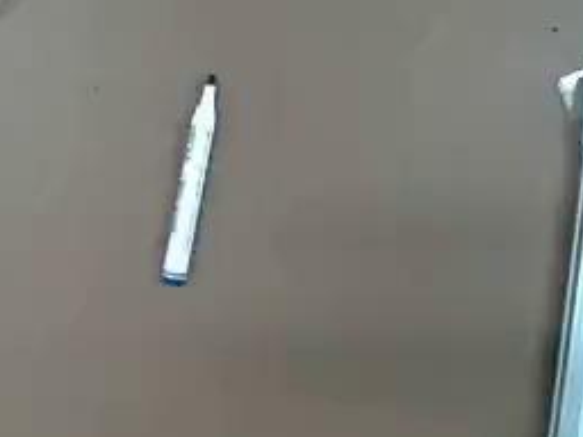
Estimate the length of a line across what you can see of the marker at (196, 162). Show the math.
Actual span ≈ 13.6 cm
Opposite edges: (173, 283), (213, 75)
Span in pixels = √((213 − 173)² + (283 − 75)²) = 212 px
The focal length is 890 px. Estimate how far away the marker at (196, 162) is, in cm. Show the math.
Distance from the camera = focal length × actual span / span in pixels = 890 × 13.6 / 212 = 57.1 cm
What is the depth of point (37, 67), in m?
0.565
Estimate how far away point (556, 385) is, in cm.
59.4
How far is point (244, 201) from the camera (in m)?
0.580
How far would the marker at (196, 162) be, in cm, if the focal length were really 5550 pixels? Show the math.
Distance from the camera = focal length × actual span / span in pixels = 5550 × 13.6 / 212 = 356.0 cm
